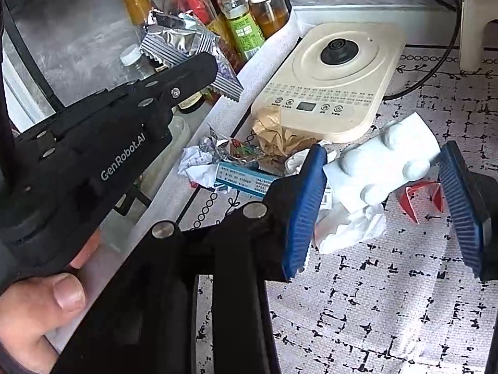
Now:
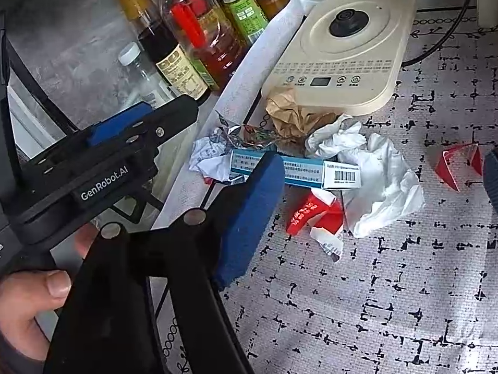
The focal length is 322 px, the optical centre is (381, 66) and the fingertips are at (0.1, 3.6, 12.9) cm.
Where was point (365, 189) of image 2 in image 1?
[334, 211]
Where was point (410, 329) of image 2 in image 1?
[359, 340]
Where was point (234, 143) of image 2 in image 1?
[221, 155]
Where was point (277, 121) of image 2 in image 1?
[261, 140]
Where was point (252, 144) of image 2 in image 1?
[237, 159]
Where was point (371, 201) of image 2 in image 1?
[337, 223]
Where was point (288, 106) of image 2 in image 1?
[273, 128]
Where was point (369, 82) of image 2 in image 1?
[351, 113]
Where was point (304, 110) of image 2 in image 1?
[287, 132]
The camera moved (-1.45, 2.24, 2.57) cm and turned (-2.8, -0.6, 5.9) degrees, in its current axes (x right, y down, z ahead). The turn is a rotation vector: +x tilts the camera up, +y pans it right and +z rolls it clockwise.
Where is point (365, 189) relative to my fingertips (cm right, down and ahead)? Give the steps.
Same point in image 1: (334, 211)
Lens distortion: too large to triangulate
Depth ≈ 26.5 cm
Right of the camera ≈ -1.4 cm
Down from the camera ≈ 10.6 cm
Offset = (right, down, depth) - fingertips = (-1.4, 10.6, 26.5) - (0.1, 3.6, 12.9) = (-1.5, 7.0, 13.6) cm
Between the fingers? no
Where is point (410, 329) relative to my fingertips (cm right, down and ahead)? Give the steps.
Same point in image 1: (359, 340)
Lens distortion: too large to triangulate
Depth ≈ 17.7 cm
Right of the camera ≈ 2.2 cm
Down from the camera ≈ 19.2 cm
Offset = (right, down, depth) - fingertips = (2.2, 19.2, 17.7) - (0.1, 3.6, 12.9) = (2.1, 15.6, 4.8) cm
Between the fingers? no
